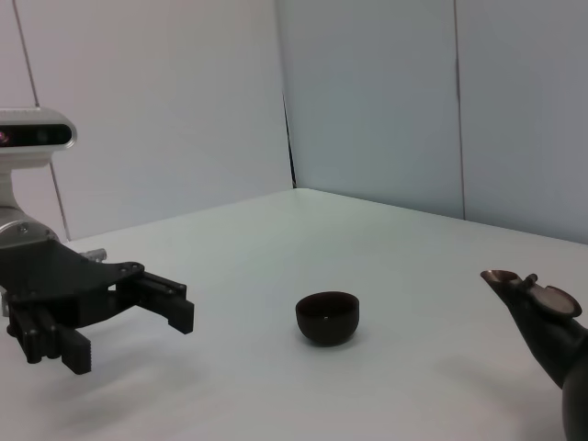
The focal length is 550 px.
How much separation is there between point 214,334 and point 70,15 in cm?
53.4

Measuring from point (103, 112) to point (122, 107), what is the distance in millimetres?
29

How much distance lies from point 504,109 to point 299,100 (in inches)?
15.89

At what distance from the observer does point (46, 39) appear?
2.475ft

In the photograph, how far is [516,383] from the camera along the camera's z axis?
1.183 feet

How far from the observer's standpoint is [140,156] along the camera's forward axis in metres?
0.856

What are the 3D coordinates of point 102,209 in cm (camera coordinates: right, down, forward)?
(-29.7, -1.8, 84.1)

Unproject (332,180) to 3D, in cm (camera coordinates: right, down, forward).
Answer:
(5.4, -7.0, 93.5)

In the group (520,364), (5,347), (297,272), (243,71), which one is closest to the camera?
(520,364)

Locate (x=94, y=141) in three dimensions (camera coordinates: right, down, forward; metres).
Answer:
(-0.300, -0.116, 0.815)

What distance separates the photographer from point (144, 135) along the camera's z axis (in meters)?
0.853

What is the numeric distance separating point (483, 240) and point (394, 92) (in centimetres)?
25.0

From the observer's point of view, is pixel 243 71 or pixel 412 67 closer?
pixel 412 67

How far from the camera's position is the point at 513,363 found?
15.12 inches

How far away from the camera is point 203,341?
465 mm

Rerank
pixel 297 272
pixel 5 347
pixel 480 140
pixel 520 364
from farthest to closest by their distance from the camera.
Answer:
pixel 480 140 > pixel 297 272 > pixel 5 347 > pixel 520 364

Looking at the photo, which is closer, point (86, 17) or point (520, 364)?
point (520, 364)

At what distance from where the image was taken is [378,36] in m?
0.761

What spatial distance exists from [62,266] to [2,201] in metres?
0.090

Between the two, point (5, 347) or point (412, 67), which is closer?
point (5, 347)

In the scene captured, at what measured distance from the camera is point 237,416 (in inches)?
14.07

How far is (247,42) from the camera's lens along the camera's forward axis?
91.7 centimetres

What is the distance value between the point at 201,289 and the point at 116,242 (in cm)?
27.3
